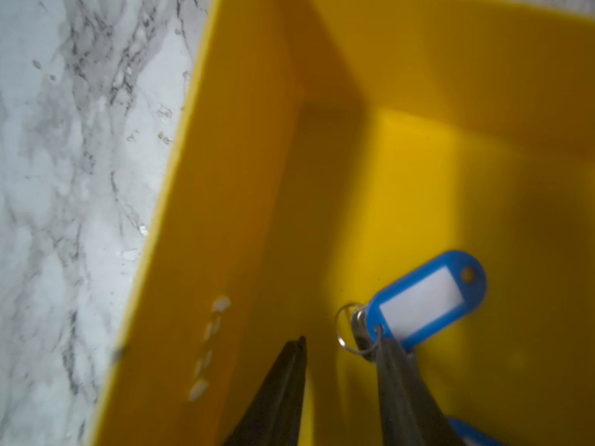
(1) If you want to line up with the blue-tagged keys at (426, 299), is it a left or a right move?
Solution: Right
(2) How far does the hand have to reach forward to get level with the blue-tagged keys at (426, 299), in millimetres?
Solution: 15 millimetres
